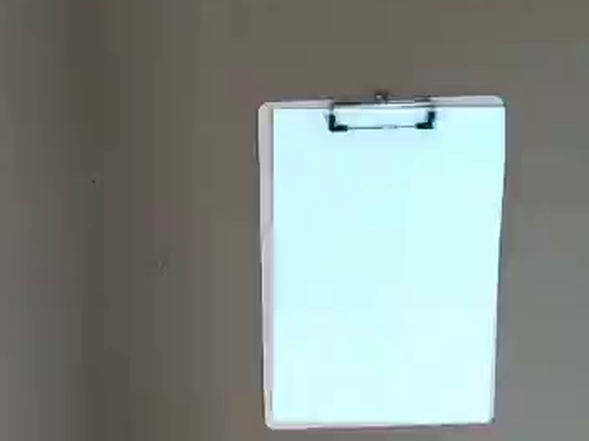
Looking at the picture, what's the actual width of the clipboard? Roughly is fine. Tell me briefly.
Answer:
Around 9 in across.
